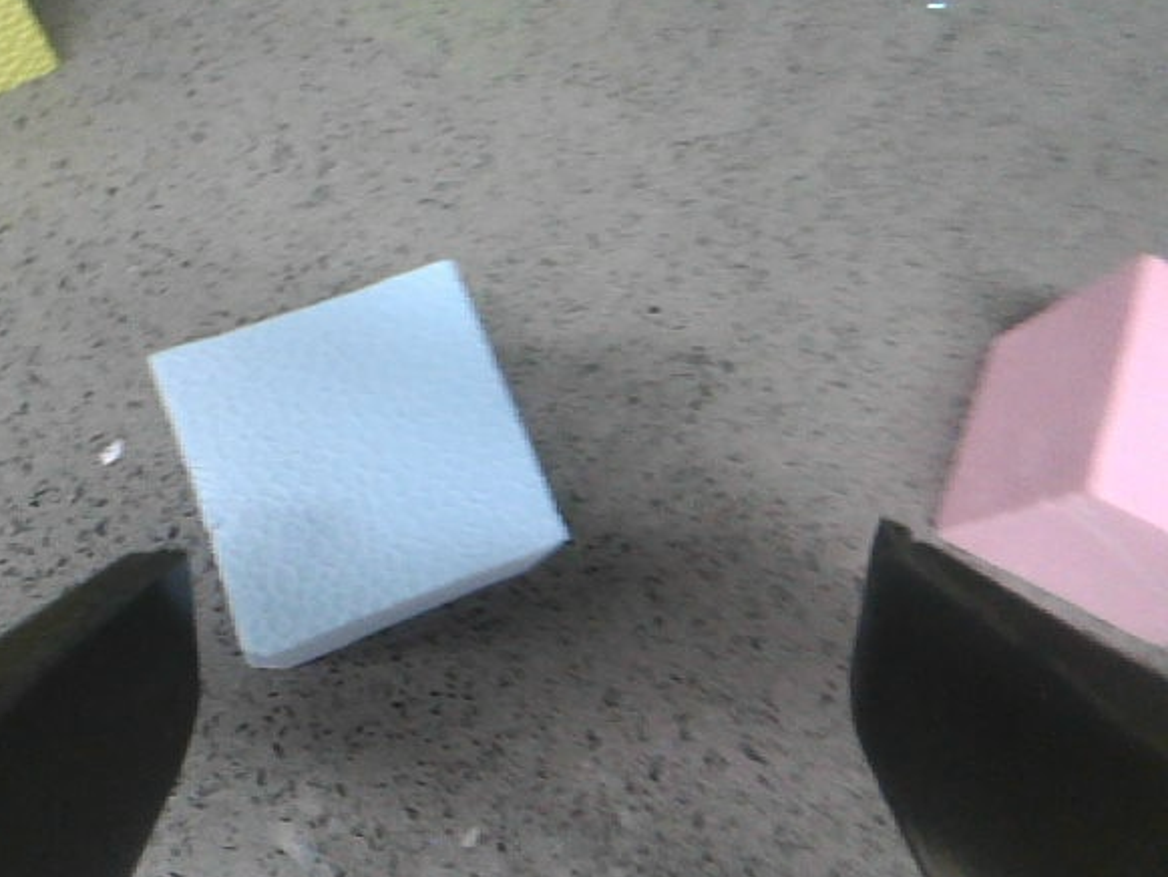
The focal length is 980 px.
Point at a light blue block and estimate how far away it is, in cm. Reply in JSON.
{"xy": [354, 457], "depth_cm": 18.0}
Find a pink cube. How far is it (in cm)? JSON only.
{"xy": [1078, 467], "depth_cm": 20.4}
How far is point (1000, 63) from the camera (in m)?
0.304
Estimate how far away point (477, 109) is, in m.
0.275
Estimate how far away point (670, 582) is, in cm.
24.2
